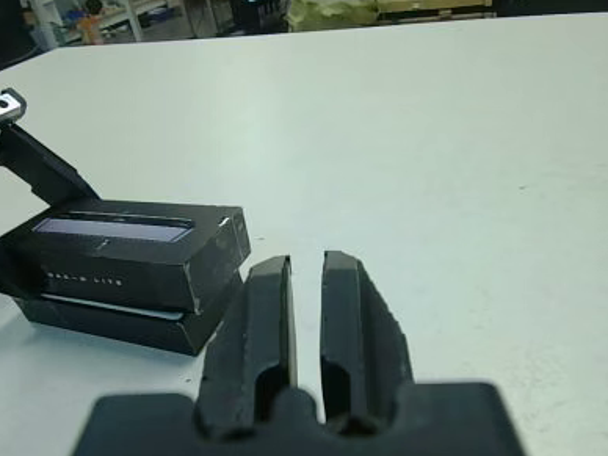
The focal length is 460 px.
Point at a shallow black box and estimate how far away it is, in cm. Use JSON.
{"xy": [163, 257], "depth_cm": 19.4}
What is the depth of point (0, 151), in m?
0.247
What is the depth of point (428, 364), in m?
0.186
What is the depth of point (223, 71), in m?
0.576
